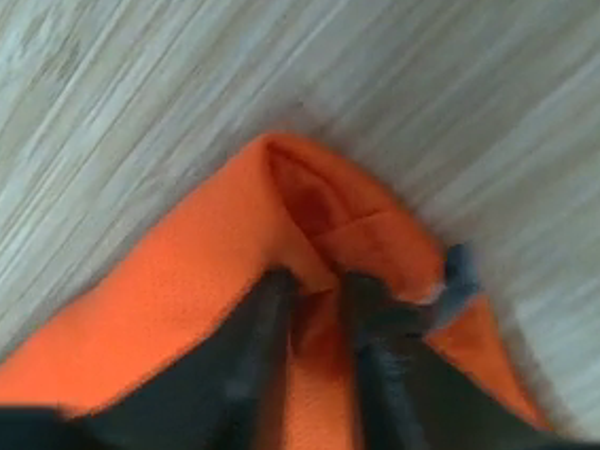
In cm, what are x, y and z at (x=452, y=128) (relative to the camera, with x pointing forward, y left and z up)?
(12.8, -2.4, 1.5)

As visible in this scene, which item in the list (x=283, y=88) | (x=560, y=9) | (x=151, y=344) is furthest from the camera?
(x=151, y=344)

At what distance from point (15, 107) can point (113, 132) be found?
0.02 metres

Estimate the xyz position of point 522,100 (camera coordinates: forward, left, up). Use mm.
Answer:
(121, -33, 18)

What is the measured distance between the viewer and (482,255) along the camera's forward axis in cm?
13.7

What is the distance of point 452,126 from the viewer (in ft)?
0.42

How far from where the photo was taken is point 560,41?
4.51 inches

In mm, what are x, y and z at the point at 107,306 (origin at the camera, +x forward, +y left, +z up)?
(175, 40, -17)

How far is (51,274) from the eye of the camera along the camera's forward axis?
185 mm

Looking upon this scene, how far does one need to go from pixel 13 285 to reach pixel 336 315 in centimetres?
8.5

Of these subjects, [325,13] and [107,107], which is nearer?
[325,13]

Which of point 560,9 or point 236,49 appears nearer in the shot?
point 560,9

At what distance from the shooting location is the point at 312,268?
0.474 feet

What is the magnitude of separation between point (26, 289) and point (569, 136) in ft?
0.42

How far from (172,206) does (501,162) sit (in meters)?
0.07

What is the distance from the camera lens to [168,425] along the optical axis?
0.08m

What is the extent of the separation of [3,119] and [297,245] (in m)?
0.07

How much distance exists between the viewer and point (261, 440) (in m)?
0.09

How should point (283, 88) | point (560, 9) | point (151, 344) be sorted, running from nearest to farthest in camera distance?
point (560, 9), point (283, 88), point (151, 344)

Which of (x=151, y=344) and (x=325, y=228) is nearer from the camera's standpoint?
(x=325, y=228)

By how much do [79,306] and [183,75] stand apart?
2.53 inches

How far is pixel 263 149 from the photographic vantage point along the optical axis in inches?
5.46

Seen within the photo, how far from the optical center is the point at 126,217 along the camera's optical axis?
0.17m
